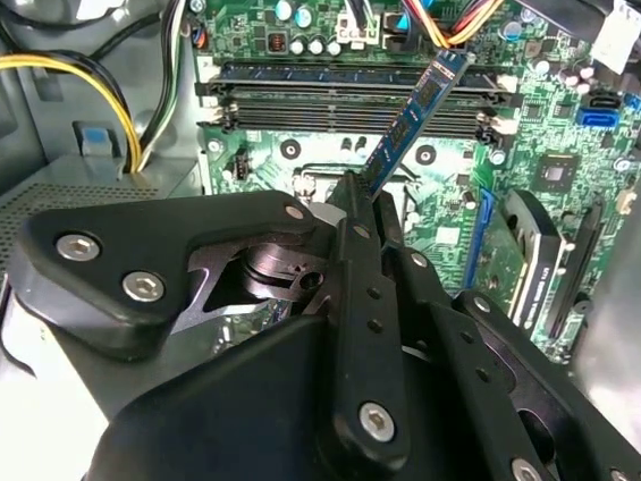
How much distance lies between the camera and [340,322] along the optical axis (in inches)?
3.30

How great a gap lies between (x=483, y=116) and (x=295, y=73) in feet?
0.315

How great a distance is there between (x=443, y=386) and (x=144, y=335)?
55 mm

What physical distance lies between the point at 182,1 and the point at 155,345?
0.616 feet

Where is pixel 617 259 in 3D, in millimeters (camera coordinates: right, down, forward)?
(179, 11, 265)

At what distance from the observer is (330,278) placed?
0.105 meters

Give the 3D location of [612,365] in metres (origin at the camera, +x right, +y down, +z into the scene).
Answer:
(0.179, 0.077, 0.271)

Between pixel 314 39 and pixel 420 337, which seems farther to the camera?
pixel 314 39

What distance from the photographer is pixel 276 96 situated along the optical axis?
235 millimetres

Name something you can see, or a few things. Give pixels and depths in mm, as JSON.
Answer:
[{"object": "long black slot rails", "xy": [353, 110], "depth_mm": 232}, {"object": "ram", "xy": [415, 117], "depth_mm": 151}]

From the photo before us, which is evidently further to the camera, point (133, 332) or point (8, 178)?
point (8, 178)

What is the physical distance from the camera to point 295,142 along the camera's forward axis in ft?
0.820

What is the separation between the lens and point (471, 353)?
0.298 feet

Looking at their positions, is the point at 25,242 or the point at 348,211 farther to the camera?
the point at 348,211

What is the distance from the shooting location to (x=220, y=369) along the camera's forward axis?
7.1 cm

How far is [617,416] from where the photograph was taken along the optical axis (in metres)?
0.263

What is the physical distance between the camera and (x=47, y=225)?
0.075m

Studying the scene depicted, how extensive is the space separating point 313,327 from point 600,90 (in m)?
0.211
